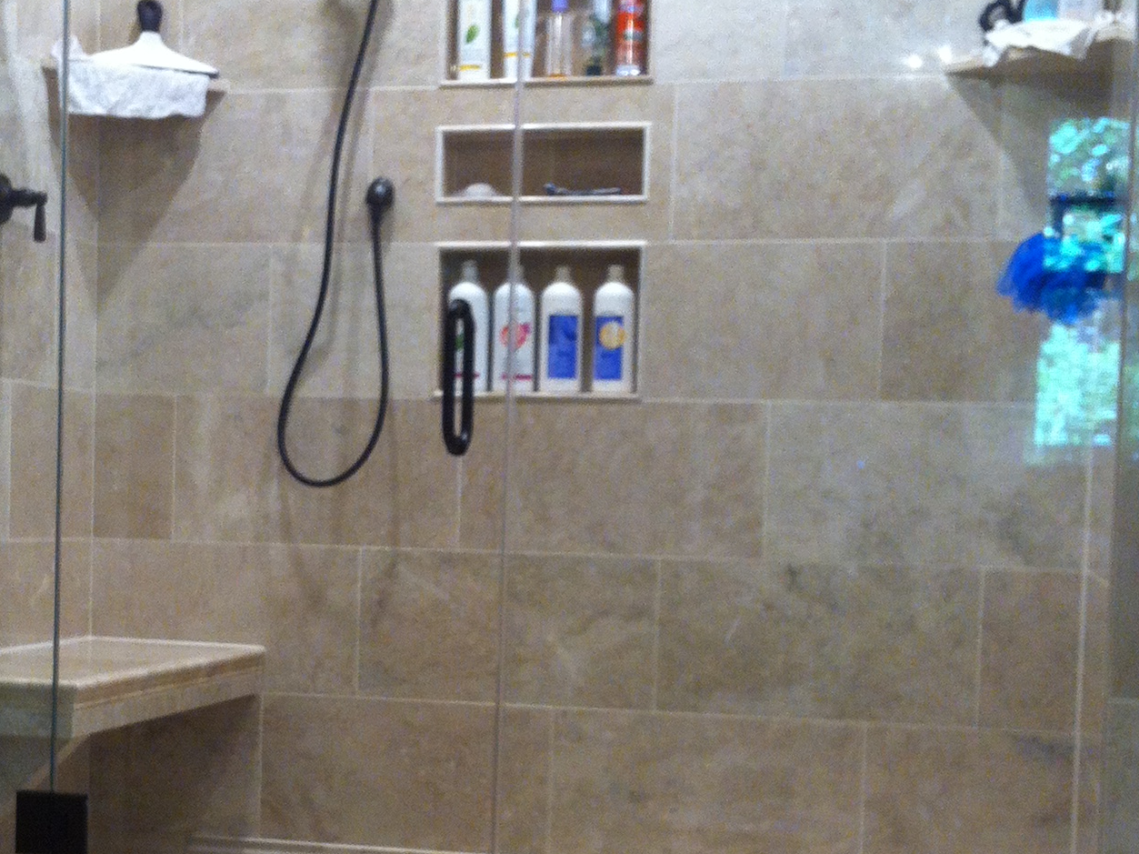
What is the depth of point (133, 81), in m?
4.660
